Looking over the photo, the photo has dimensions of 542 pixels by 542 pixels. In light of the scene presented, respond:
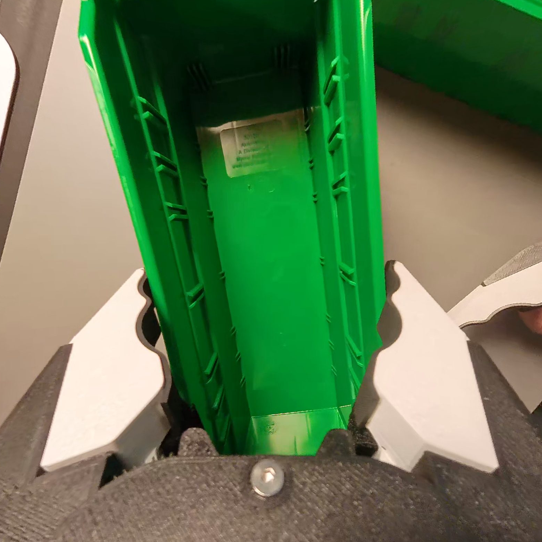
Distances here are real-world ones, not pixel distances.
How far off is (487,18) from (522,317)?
0.710 feet

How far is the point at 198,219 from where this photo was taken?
17.0 cm

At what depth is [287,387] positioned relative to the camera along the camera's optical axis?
0.214m

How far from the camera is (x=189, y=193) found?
163 mm

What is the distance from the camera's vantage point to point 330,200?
156mm

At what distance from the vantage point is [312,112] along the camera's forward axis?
0.555 ft

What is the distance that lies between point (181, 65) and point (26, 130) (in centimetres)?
19.5

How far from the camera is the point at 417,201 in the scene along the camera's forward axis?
260 millimetres

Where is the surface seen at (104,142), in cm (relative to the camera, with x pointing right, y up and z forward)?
(-15.1, 11.4, 25.8)

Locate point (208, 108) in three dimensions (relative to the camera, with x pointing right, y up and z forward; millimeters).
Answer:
(-40, 102, 183)

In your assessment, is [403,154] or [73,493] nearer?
[73,493]

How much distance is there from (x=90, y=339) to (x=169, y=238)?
62 mm

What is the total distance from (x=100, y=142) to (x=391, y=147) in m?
0.259

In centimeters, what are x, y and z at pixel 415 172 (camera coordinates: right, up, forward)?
(12.8, 8.6, 25.6)

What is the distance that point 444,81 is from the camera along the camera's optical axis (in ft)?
0.746

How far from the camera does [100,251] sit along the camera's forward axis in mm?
274

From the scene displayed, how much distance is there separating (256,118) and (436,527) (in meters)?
0.199

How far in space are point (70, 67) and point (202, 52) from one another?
0.171 m

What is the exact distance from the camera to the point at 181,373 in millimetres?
128

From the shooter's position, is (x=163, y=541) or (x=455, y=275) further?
(x=455, y=275)
